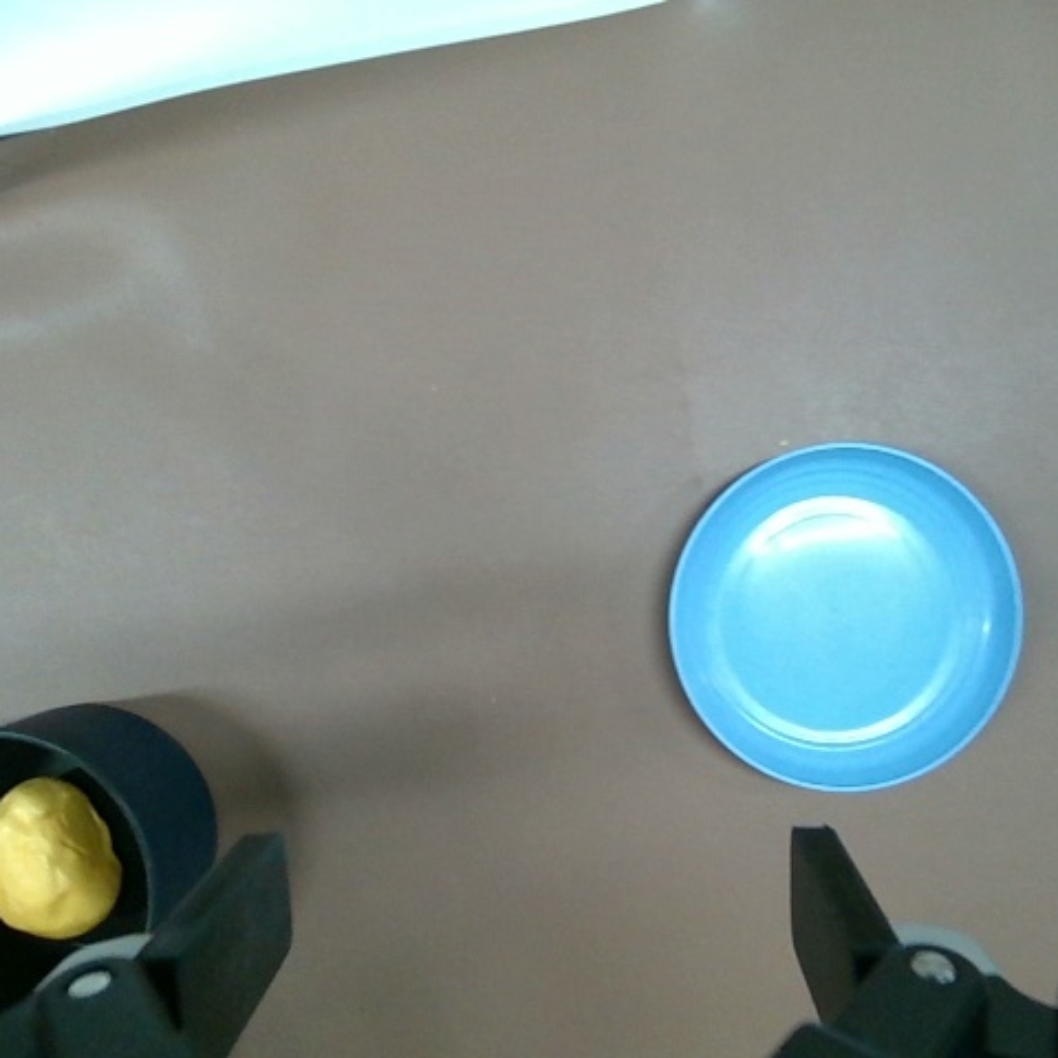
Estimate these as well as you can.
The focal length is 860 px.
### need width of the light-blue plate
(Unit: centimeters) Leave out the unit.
19.8

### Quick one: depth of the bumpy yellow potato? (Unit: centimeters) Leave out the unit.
46.7

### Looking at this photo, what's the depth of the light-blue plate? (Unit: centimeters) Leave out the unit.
49.7

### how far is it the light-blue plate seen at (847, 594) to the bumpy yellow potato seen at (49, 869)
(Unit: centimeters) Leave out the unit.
47.4

